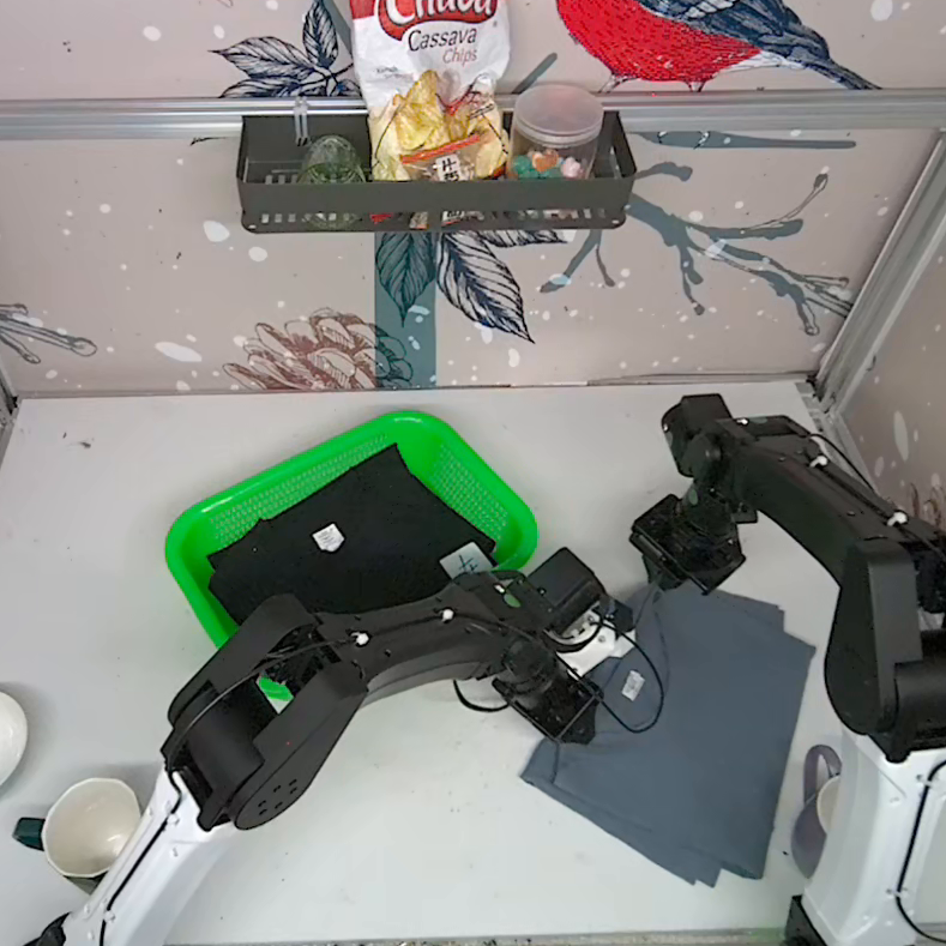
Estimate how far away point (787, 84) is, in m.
0.958
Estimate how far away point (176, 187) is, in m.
1.035
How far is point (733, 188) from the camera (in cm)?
105.8
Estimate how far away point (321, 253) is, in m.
1.135
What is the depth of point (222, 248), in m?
1.116
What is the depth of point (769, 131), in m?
1.006
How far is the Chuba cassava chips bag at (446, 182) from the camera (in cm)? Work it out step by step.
Actual span ≈ 14.2 cm
Edge pixels: (378, 182), (514, 181)
Apparent span = √((514 − 378)² + (182 − 181)²) = 136 px
Focal length ≈ 870 px
Depth = focal length × actual span ÷ apparent span = 870 × 14.2 ÷ 136 = 90.8 cm
